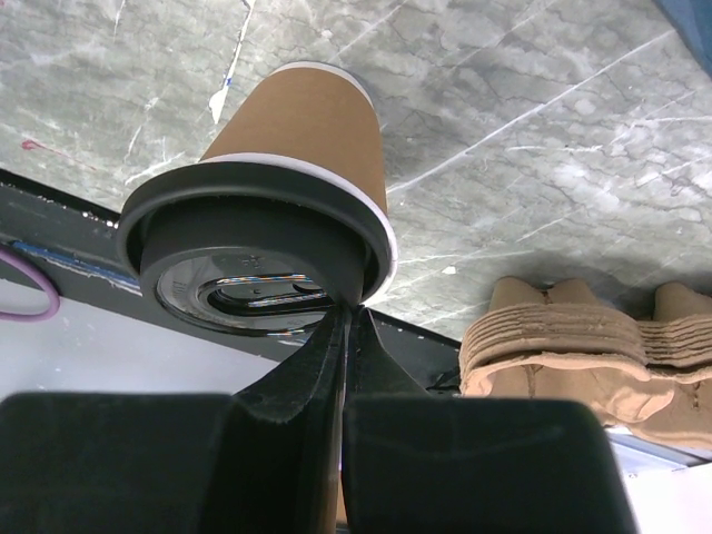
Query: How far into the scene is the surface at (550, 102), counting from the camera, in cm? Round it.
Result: 20 cm.
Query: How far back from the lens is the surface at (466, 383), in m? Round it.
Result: 0.27 m.
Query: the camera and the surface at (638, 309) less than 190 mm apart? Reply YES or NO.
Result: NO.
